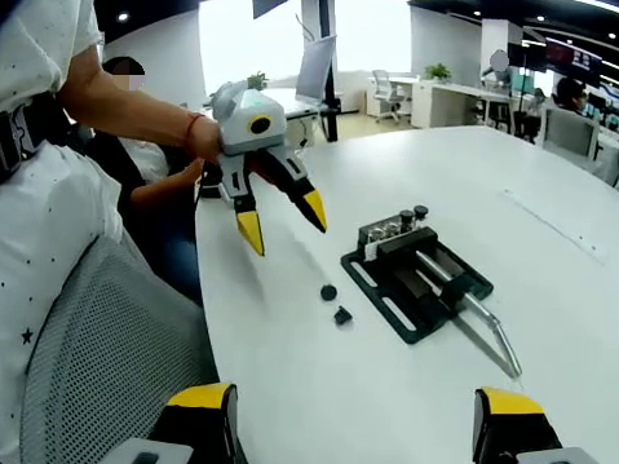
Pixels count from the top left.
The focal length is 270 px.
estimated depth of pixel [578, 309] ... 21.3 cm
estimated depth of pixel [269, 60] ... 382.9 cm
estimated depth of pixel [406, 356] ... 22.9 cm
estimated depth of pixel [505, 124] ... 326.3 cm
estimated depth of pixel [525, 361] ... 18.8 cm
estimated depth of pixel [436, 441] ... 15.4 cm
